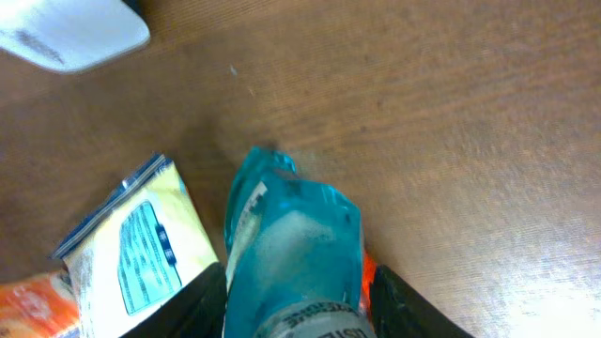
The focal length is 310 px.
Input: What's the distance from my viewpoint to point (140,97)? (in cm) Roughly is fine. Tell me briefly.
Output: The distance between the lens and point (140,97) is 23 cm.
Input: What distance is point (277,29) from the camera at? (in cm) Roughly is fine. Tell me briefly.
Output: The estimated depth of point (277,29) from the camera is 21 cm.
Input: Which is farther out, point (171,68) or point (441,169)? Tell me briefly.
Output: Out of point (171,68) and point (441,169), the one further from the camera is point (171,68).
